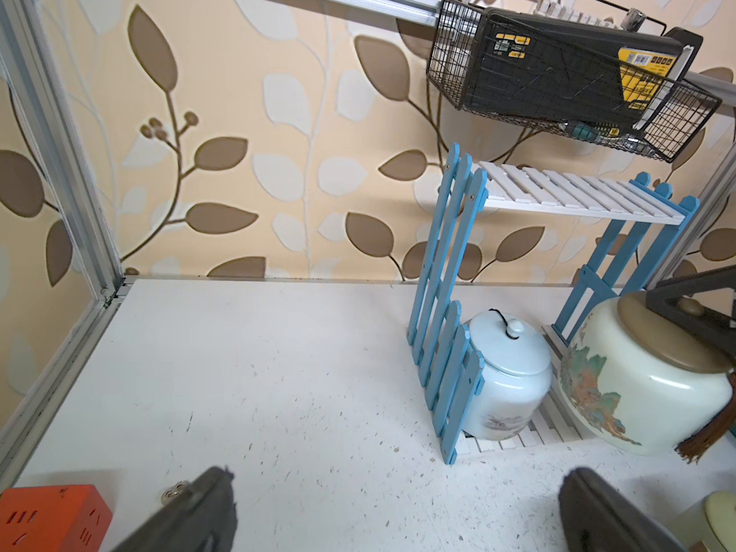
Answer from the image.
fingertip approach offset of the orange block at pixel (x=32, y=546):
78 millimetres
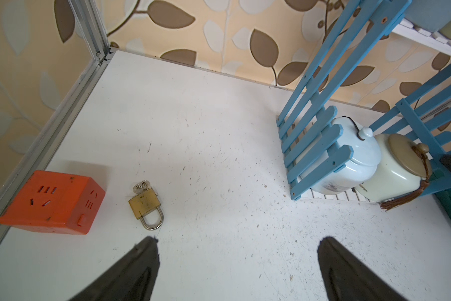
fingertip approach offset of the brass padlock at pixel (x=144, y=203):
135 millimetres
